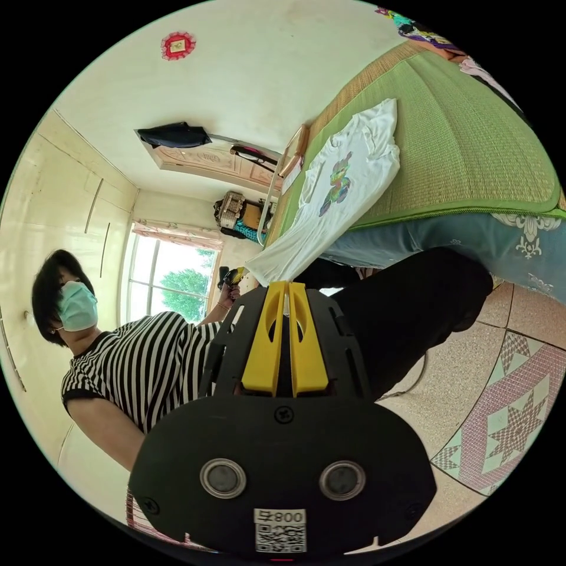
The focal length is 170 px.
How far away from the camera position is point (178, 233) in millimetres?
2837

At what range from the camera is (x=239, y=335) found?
0.078m

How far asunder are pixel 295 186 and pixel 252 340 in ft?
3.904

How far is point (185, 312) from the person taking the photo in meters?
3.405

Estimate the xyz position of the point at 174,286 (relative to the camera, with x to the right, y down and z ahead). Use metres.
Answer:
(-2.511, -0.039, 3.227)

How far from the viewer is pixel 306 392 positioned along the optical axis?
0.059 m

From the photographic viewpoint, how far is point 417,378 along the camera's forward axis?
57.2cm

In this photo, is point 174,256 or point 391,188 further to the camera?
point 174,256

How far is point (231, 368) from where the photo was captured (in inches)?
2.51

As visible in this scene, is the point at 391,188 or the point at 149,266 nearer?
the point at 391,188

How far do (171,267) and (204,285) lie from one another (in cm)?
85.7

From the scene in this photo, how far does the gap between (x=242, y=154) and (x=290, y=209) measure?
1080mm

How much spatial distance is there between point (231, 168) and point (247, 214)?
90.9cm

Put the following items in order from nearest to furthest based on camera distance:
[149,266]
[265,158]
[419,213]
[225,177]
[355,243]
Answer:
[419,213], [355,243], [265,158], [225,177], [149,266]

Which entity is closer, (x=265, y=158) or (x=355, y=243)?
(x=355, y=243)

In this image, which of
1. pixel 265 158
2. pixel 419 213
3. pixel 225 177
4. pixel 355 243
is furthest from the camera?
pixel 225 177

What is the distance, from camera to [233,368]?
0.209ft

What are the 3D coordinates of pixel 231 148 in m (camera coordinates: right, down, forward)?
(-0.569, -1.433, 1.294)

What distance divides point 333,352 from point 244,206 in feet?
9.939

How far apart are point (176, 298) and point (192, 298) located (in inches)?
15.30

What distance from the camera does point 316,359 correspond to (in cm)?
6.9

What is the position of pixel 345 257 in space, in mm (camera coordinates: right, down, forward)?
(228, -119, 621)

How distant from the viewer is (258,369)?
6.5cm
